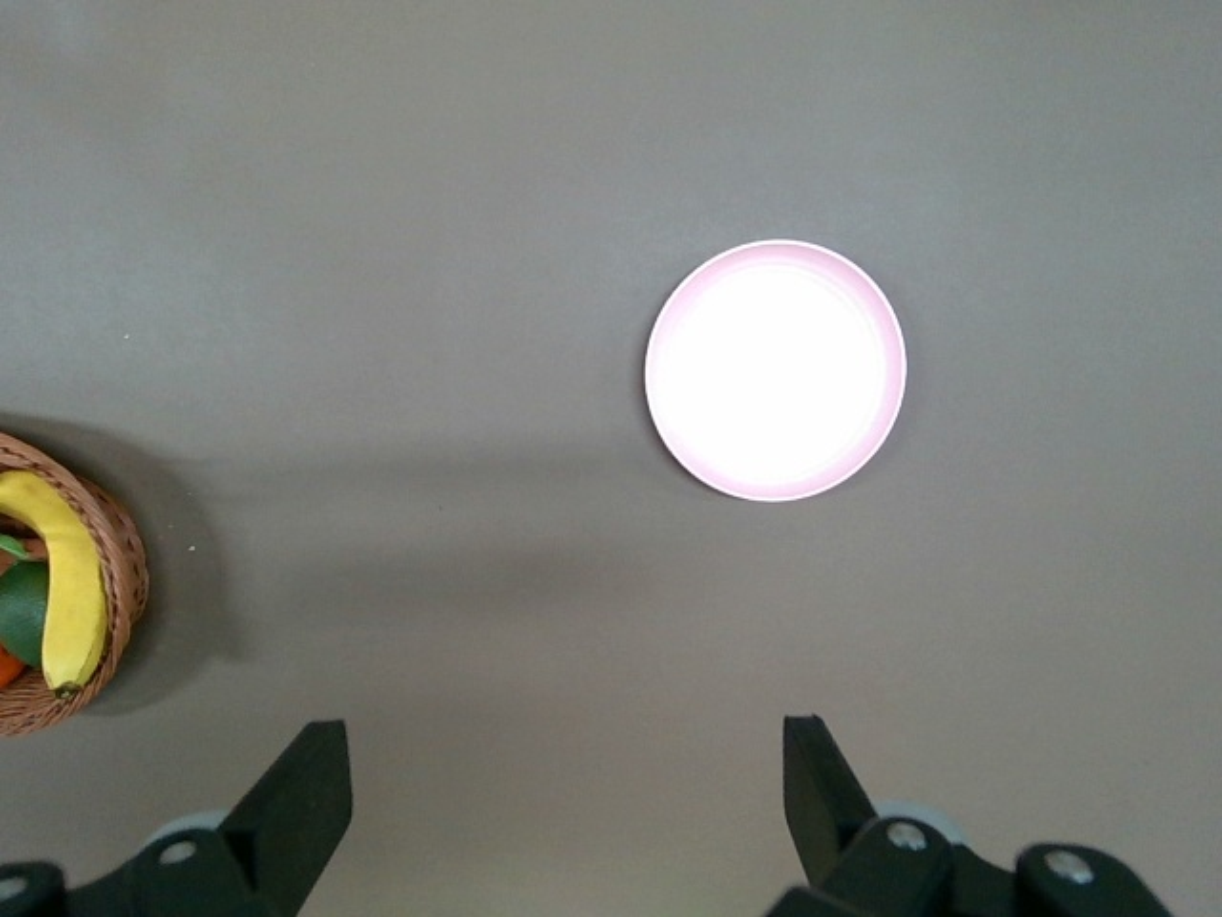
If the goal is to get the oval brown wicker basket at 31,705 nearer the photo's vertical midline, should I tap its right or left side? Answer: left
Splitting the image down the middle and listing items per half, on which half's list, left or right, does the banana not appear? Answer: right
